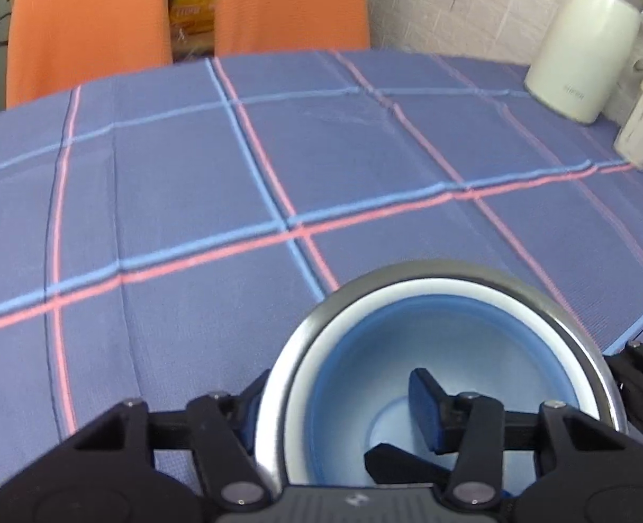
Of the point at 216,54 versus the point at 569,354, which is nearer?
the point at 569,354

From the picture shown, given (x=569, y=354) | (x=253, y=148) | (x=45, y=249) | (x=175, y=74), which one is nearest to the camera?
(x=569, y=354)

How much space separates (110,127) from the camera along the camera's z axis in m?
0.294

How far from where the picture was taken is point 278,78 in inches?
14.74

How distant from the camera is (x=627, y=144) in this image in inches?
16.32

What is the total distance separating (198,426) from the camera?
83mm

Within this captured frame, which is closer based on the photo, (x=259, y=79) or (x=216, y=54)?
(x=259, y=79)

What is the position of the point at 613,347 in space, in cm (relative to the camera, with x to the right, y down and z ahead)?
(20.3, 5.8, 21.5)

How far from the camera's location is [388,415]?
5.67 inches

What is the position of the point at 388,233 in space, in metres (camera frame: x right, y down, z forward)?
(0.043, -0.018, 0.254)

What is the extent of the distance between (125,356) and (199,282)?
0.191ft

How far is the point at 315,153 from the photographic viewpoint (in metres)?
0.298

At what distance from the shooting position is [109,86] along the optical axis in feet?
1.118

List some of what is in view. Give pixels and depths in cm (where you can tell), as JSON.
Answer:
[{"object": "blue bowl", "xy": [349, 386], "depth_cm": 13.3}, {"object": "table", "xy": [163, 184], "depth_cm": 25.6}, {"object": "steel bowl", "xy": [576, 333]}]

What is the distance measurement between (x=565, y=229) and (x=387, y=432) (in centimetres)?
25.2

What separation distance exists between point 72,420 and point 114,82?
0.341 metres

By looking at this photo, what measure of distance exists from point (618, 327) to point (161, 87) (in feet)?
1.488

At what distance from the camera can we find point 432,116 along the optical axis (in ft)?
1.210
